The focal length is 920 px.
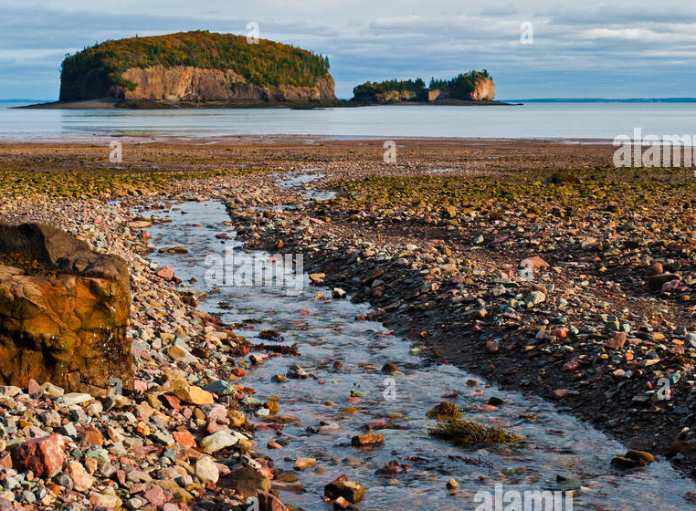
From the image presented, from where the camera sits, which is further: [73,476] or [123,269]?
[123,269]

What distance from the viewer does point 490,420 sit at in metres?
11.7

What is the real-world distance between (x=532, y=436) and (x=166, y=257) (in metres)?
14.3

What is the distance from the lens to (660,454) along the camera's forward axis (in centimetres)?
1052

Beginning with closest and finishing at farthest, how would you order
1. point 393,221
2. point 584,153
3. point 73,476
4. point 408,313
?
point 73,476 → point 408,313 → point 393,221 → point 584,153

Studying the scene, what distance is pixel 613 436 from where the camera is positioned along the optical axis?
1116cm

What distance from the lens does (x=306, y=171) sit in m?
48.9

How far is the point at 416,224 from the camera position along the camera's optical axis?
2733 centimetres

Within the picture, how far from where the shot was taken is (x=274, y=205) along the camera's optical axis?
33774 mm

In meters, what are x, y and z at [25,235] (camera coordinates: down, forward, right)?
(-0.27, 11.66, -4.21)

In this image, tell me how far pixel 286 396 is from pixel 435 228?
47.9 ft

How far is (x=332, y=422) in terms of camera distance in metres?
11.5

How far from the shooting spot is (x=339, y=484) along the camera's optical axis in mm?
9129

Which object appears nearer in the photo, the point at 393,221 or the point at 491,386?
the point at 491,386

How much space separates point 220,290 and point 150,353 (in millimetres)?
7302

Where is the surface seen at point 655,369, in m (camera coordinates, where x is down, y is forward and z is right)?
(1.50, 12.41, 4.01)

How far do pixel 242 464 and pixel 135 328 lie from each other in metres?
4.45

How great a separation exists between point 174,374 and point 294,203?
74.0 feet

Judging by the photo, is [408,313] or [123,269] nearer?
[123,269]

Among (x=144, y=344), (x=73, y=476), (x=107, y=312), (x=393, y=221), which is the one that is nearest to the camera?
(x=73, y=476)

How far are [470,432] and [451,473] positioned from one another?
3.46 feet

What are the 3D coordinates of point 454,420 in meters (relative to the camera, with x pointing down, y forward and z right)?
(2.06, 11.49, 1.32)

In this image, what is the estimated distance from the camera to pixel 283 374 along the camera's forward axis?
534 inches
